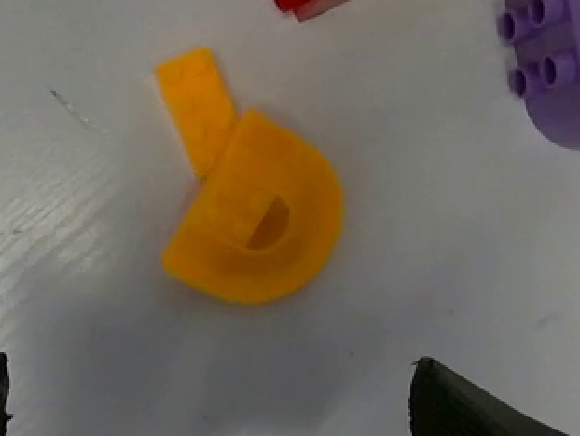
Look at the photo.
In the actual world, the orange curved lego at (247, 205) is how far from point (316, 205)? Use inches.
I'd say 0.7 in.
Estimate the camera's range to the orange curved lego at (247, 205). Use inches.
I'd estimate 7.7 in.
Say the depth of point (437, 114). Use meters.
Roughly 0.218 m.
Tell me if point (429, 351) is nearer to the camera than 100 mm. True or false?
False.
